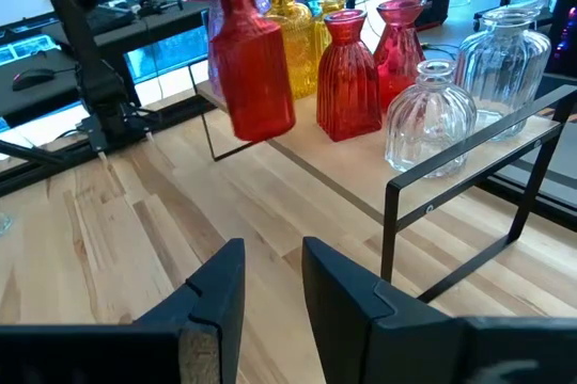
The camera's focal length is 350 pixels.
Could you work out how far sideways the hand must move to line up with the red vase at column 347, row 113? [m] 0.092 metres right
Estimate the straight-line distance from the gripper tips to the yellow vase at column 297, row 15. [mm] 368 millimetres
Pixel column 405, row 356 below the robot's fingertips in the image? yes
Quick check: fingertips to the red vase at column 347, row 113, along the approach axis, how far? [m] 0.247 metres
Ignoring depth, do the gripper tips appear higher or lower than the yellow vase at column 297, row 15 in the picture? lower
